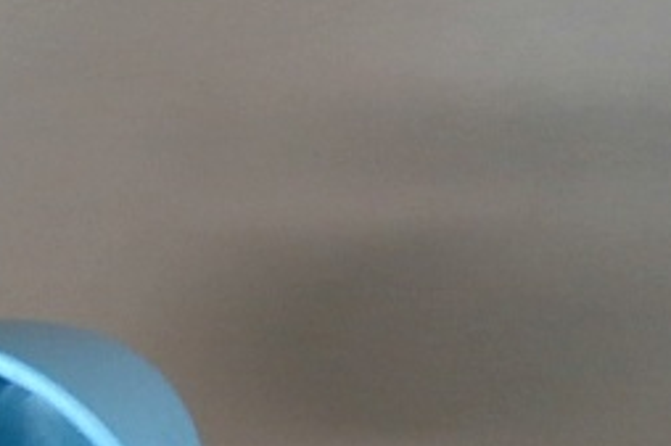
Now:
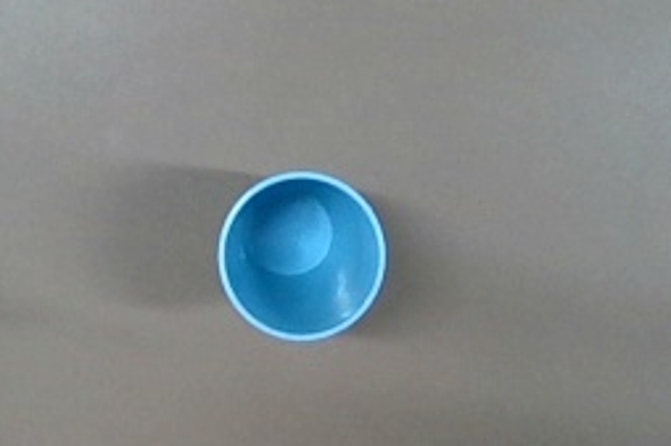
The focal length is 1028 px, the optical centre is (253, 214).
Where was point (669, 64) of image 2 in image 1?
[345, 76]
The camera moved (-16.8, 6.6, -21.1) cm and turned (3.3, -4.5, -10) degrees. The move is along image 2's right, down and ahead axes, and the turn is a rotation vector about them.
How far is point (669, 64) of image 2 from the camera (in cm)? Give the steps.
Match in image 1: (345, 76)
Lens distortion: small
Corrected for the turn = (345, 76) rotated by (-3.3, 4.5, 10) degrees = (444, 160)
Shift in x = 444 - 669 = -225 px
Pixels from centre = 444 - 253 = 191 px
Depth = (focal length · move right - pixels from centre · move ahead) / shift = (1028 · (-16.8) - 191 · (-21.1)) / (-225) = (-17270.4 - (-4030.1)) / (-225) = -13240.3 / (-225) = 58.8 cm
